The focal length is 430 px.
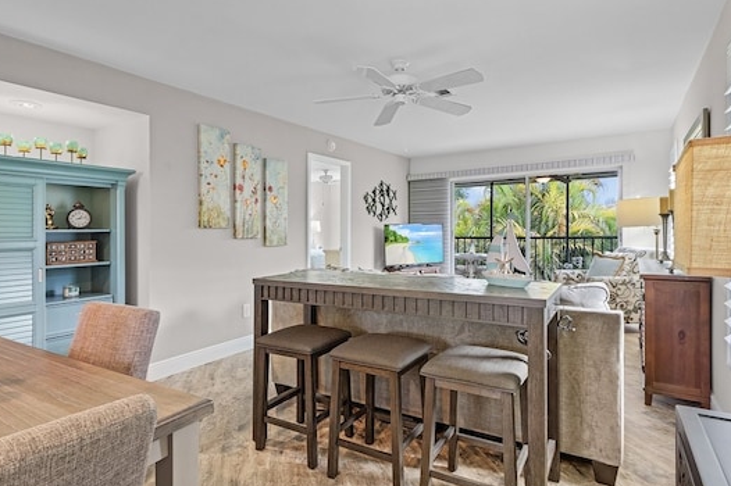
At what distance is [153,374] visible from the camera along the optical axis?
3531mm

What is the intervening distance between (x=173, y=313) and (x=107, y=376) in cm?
253

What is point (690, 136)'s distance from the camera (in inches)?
135

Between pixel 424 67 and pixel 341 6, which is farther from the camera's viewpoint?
pixel 424 67

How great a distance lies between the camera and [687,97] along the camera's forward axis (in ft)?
12.6

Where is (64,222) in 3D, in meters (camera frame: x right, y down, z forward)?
(-2.58, -0.18, 3.64)

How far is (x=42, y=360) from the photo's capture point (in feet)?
4.75

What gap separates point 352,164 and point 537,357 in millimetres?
4525

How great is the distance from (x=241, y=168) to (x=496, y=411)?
3.15 m

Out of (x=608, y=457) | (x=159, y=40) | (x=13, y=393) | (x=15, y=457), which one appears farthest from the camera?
(x=159, y=40)

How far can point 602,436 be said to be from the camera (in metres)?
2.11

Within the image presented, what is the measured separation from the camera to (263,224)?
4525 mm

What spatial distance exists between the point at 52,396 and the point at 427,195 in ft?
21.6

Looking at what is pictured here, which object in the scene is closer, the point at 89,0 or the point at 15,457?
the point at 15,457

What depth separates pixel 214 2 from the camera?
223 centimetres

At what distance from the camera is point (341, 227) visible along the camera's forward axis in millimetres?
5998

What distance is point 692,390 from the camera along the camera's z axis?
2830 millimetres

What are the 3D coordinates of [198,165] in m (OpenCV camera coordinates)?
(-1.50, -0.70, 3.82)

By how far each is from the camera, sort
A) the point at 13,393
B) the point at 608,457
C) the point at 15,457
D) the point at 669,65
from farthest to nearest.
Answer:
1. the point at 669,65
2. the point at 608,457
3. the point at 13,393
4. the point at 15,457

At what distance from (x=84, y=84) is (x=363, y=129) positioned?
299 cm

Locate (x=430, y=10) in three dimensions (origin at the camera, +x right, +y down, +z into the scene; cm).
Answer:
(36, -129, 234)

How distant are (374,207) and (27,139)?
4.24 metres
